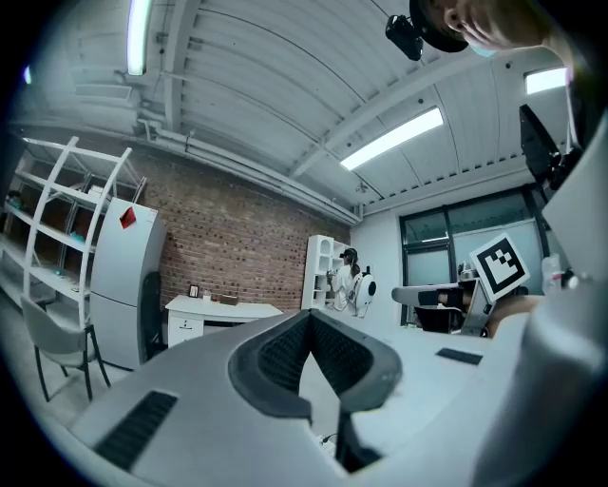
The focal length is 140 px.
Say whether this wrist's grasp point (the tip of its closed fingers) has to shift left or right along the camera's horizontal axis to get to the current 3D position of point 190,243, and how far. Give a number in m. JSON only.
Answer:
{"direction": "left", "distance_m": 1.415}

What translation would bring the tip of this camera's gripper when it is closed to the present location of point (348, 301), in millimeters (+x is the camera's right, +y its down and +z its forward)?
(520, 708, 1561)

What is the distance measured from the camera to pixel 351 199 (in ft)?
9.467

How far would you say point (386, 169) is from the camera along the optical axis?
76.44 inches

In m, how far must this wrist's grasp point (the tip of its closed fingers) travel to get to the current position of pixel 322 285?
2.276

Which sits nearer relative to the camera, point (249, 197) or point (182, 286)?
point (182, 286)

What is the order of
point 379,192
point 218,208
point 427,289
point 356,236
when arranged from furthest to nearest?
point 356,236 → point 379,192 → point 218,208 → point 427,289

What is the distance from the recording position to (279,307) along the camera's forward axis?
2.044 meters

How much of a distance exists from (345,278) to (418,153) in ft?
6.588

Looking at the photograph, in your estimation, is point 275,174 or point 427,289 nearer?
point 427,289

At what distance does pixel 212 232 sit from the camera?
5.427ft

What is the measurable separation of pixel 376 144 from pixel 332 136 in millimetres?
511

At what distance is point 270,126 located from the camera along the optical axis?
1487 mm

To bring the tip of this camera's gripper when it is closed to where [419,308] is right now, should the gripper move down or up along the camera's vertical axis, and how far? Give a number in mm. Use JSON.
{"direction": "down", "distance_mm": 42}

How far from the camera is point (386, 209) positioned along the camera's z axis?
106.52 inches

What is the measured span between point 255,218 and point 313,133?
4.601 feet

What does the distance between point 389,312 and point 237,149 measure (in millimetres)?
3640

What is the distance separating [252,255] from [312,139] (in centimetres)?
171.9

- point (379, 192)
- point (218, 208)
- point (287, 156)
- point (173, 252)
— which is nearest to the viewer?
point (173, 252)

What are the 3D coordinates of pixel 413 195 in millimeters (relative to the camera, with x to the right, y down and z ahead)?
(1955, -828, 2180)

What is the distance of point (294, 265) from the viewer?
2303 mm

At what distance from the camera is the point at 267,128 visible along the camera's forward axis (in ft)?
4.974

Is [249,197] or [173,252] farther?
[249,197]

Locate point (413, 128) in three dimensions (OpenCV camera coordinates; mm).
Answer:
(1025, -1068, 958)

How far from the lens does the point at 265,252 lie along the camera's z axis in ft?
6.737

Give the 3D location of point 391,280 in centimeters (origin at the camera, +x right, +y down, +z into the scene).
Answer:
(156.0, 71.0, 232.9)

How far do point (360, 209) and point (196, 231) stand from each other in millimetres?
2979
